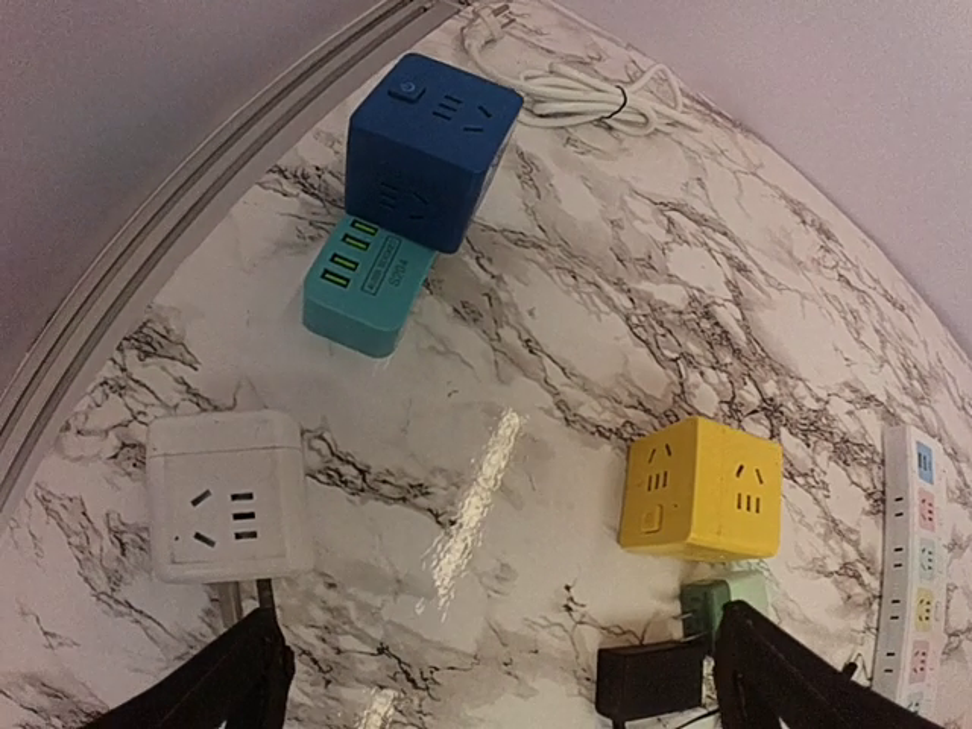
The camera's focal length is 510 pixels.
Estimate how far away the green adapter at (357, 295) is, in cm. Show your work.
Real size: about 5.6 cm
Endpoints: (338, 341), (386, 231)
Size in pixels = sqrt((386 - 338)^2 + (341 - 231)^2) = 120 px
Distance from the camera = focal length * real size / size in pixels = 510 * 5.6 / 120 = 23.8 cm
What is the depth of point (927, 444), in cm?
33.9
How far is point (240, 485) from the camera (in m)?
0.151
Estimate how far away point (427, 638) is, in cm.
20.5
